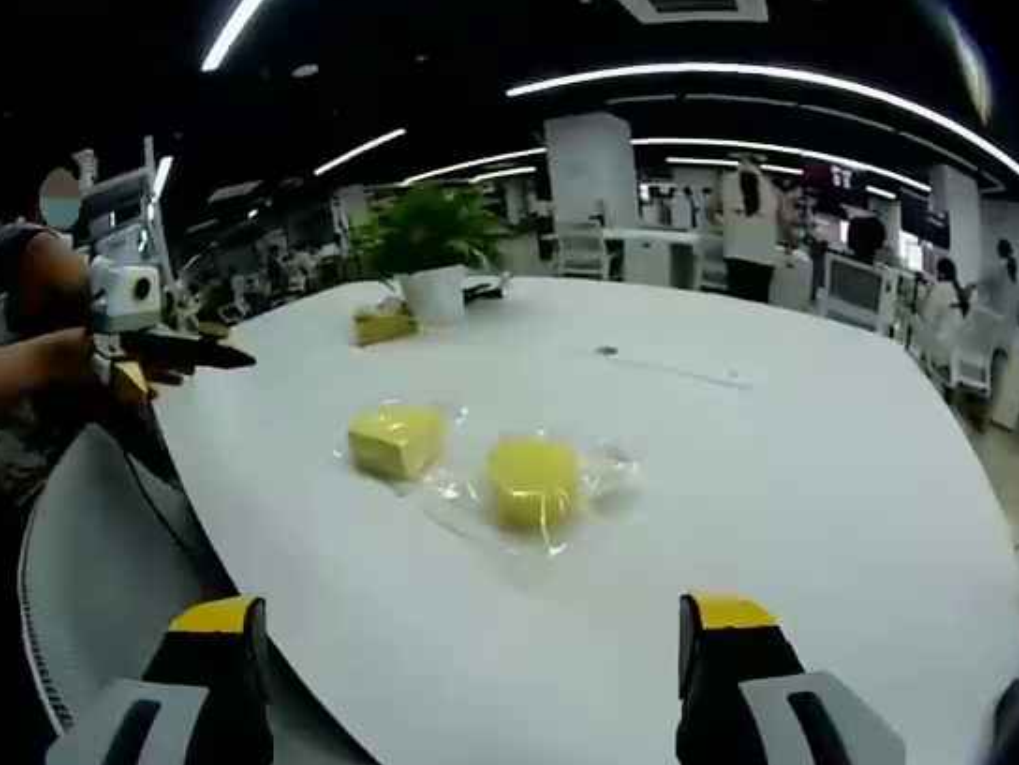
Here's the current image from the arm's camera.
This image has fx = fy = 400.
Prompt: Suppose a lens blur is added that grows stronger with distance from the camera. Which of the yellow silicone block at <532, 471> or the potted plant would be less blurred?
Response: the yellow silicone block

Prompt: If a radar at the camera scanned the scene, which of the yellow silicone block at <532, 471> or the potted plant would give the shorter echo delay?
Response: the yellow silicone block

